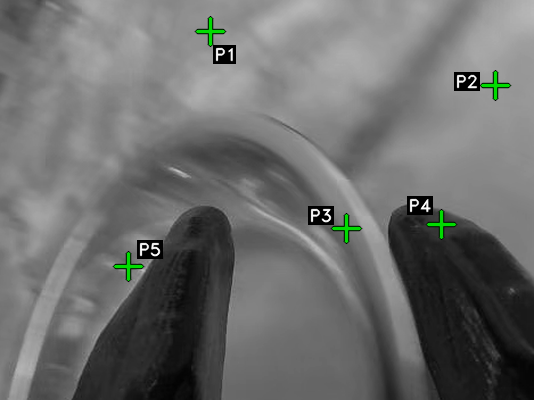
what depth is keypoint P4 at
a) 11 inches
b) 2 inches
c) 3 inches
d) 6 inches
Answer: c) 3 inches
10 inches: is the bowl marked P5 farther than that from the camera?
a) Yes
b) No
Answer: b) No
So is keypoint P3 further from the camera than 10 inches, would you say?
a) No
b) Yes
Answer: a) No
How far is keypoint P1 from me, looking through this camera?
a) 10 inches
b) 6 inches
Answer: a) 10 inches
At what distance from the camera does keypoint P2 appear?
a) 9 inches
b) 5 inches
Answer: b) 5 inches
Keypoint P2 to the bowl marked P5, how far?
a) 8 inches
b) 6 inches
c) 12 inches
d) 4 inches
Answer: b) 6 inches
